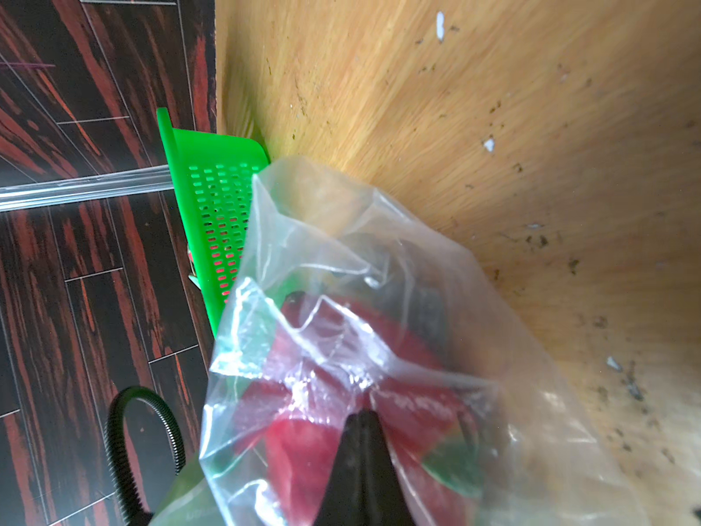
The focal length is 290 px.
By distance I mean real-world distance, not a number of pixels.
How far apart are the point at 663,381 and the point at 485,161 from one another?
7.5cm

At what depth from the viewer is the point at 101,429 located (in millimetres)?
672

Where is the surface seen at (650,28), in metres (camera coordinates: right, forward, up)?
(0.064, 0.061, 0.047)

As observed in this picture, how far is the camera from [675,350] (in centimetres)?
7.0

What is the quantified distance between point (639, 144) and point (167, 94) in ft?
2.31

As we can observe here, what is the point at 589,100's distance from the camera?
0.239ft

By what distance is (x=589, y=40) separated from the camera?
70mm

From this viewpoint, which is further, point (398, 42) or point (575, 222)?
point (398, 42)

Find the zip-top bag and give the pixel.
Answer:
(337, 255)

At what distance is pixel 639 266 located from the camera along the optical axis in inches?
2.85

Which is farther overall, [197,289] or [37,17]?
[197,289]

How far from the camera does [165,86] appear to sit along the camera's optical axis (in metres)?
0.55

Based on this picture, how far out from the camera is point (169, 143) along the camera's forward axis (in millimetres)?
261

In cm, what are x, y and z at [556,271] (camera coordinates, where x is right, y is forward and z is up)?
(6.4, 9.0, -0.2)

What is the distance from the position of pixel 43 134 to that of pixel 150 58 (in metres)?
0.27

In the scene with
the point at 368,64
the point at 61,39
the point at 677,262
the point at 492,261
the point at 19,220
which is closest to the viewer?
the point at 677,262

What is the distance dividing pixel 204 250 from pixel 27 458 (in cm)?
74.2

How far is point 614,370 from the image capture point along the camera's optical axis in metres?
0.08
